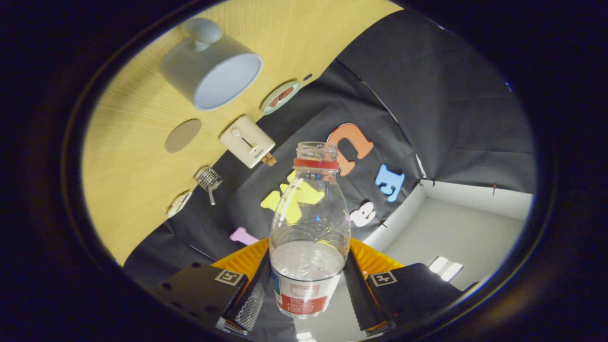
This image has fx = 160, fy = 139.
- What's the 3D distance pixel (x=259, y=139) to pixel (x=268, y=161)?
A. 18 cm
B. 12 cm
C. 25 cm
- B. 12 cm
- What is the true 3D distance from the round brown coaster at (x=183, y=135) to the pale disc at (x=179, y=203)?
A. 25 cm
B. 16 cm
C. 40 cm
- C. 40 cm
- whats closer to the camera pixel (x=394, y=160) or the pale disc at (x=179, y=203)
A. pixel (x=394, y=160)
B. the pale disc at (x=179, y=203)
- B. the pale disc at (x=179, y=203)
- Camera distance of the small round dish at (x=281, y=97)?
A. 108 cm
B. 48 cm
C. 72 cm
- B. 48 cm
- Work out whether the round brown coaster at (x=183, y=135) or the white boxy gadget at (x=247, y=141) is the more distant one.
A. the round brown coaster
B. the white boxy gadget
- B. the white boxy gadget
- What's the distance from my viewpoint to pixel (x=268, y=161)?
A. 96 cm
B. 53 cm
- B. 53 cm
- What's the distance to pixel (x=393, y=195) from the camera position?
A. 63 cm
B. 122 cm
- B. 122 cm
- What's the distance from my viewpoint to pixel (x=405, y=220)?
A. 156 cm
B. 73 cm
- A. 156 cm
